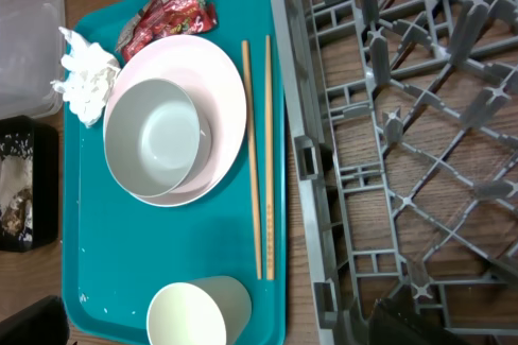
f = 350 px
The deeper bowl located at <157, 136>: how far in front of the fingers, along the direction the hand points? 0.311 metres
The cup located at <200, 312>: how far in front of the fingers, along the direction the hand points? 0.149 metres
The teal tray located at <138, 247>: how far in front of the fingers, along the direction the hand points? 0.273 metres
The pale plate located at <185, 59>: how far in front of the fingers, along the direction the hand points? 0.326 metres
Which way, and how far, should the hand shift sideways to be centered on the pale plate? 0.037 metres left
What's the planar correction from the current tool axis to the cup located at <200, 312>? 0.015 metres left / 0.144 metres down
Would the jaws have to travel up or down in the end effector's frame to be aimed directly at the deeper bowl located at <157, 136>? down
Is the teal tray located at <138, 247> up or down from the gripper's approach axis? down
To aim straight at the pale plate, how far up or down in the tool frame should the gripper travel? 0.044 metres up
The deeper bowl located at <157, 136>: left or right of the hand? left
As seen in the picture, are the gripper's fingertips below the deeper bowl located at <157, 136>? yes
